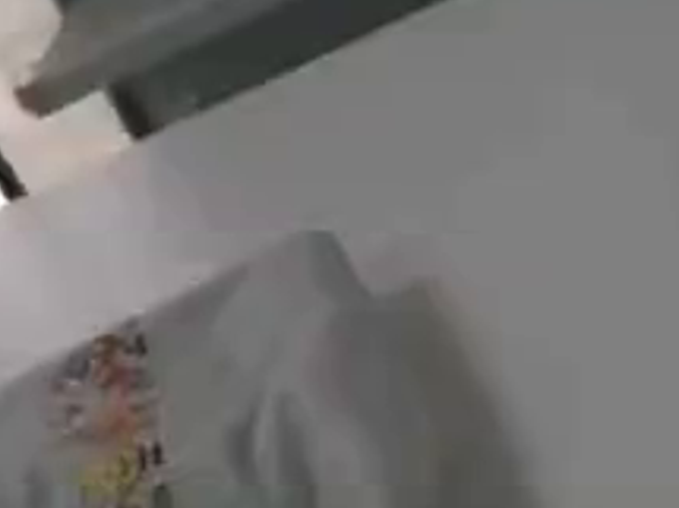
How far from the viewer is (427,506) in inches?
10.08

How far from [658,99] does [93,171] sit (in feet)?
1.109

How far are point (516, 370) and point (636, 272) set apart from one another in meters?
0.048

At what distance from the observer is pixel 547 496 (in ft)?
0.791

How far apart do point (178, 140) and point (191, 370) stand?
258 millimetres

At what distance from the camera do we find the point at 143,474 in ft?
1.044

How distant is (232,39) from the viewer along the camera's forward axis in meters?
1.458

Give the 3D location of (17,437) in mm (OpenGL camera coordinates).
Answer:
(-115, -66, -370)

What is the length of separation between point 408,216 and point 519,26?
0.149 m

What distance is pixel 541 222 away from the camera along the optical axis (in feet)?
1.135

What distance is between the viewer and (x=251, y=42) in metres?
1.482

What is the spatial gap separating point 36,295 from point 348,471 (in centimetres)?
26.7

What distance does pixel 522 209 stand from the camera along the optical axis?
35.9cm

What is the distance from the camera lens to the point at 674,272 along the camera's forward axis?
0.293 m

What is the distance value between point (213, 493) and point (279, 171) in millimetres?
215

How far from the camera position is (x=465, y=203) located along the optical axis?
380 millimetres

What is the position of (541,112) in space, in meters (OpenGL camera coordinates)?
(0.079, 0.054, -0.413)

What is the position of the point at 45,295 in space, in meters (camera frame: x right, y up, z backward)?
(-0.136, -0.020, -0.488)
